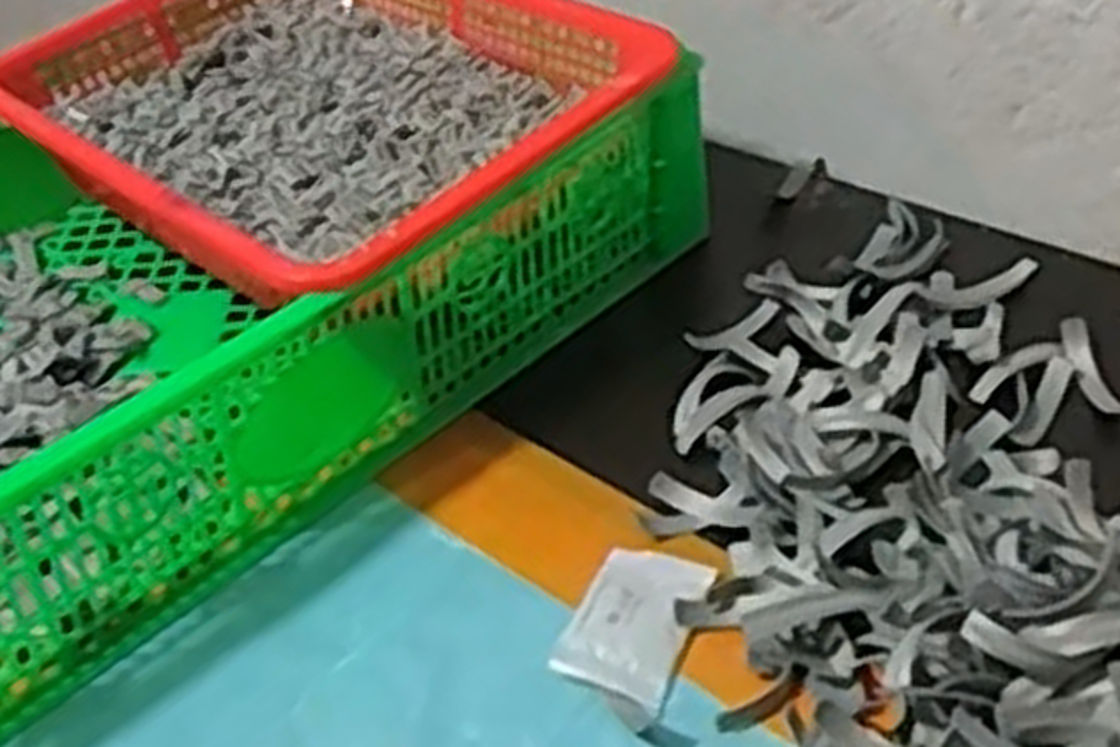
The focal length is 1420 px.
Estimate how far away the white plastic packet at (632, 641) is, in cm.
49.7
